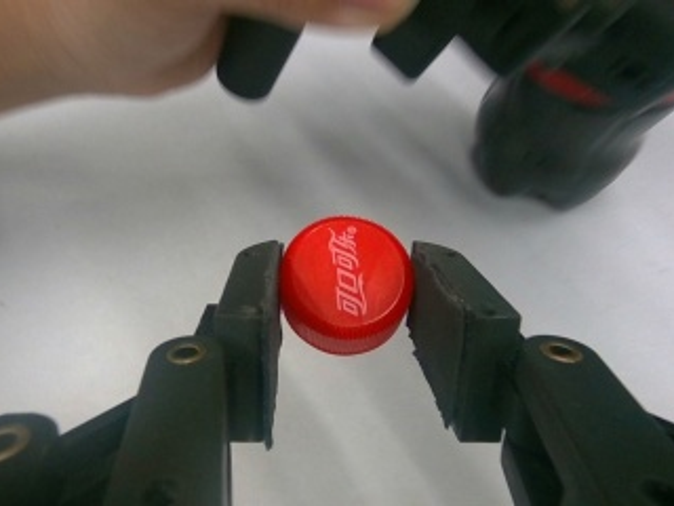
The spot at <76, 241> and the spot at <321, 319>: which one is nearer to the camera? spot at <321, 319>
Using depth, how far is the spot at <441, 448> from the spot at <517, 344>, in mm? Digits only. 103
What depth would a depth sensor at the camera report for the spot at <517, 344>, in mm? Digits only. 75
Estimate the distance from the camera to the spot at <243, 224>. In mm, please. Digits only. 204
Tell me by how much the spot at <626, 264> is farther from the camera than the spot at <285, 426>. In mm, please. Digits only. 28
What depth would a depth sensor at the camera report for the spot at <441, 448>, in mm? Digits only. 163
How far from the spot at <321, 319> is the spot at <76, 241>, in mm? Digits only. 163
